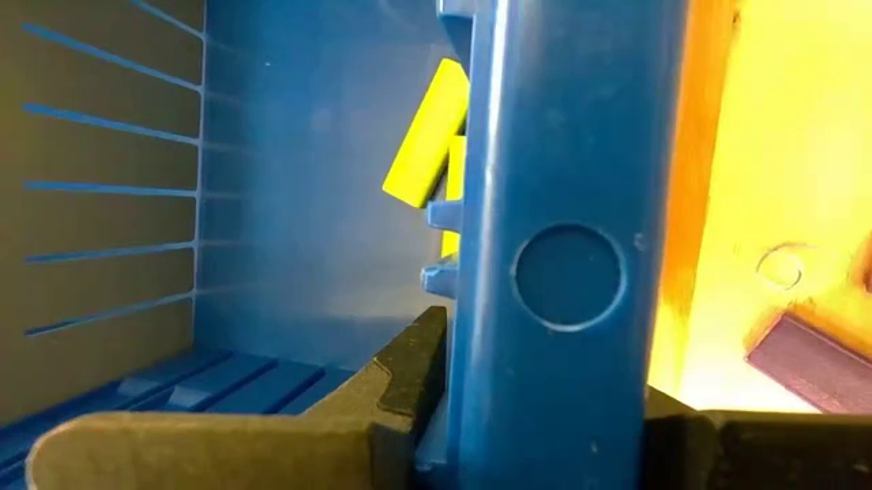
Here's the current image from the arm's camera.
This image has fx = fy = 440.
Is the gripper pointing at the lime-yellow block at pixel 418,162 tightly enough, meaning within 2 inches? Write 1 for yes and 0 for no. 1
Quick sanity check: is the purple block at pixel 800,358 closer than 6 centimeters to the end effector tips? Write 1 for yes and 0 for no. 0
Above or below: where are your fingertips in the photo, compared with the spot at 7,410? above
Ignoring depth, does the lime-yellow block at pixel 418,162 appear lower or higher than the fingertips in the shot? higher
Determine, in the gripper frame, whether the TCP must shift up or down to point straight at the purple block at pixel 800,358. down
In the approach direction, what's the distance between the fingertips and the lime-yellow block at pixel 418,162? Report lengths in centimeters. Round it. 16 centimeters
